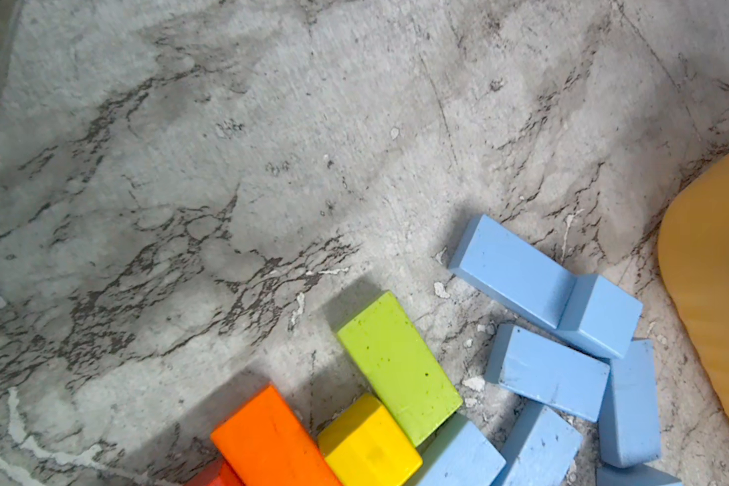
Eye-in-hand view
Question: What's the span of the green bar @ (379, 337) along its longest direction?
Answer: 5.9 centimetres

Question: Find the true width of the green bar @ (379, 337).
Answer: 2.9 centimetres

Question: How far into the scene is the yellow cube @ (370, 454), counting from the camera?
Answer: 17.4 centimetres

